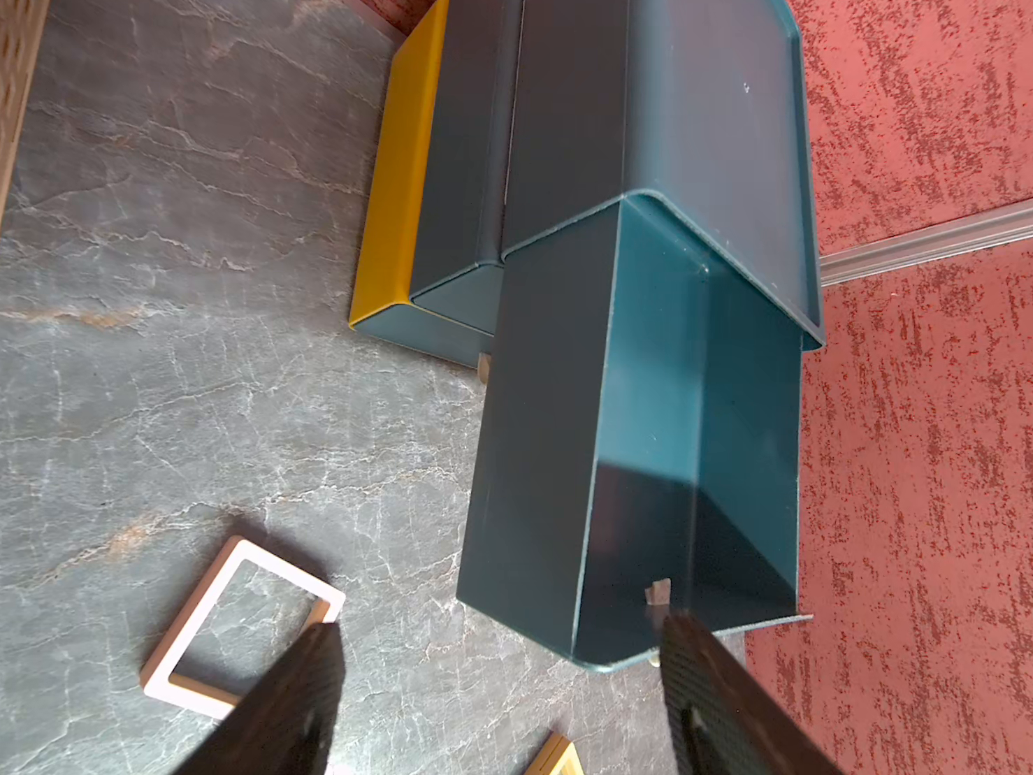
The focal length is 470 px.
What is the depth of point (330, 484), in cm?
29.5
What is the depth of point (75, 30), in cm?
23.6
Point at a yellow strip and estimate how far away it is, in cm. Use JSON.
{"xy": [412, 85], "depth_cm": 30.7}
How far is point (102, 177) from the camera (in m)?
0.236
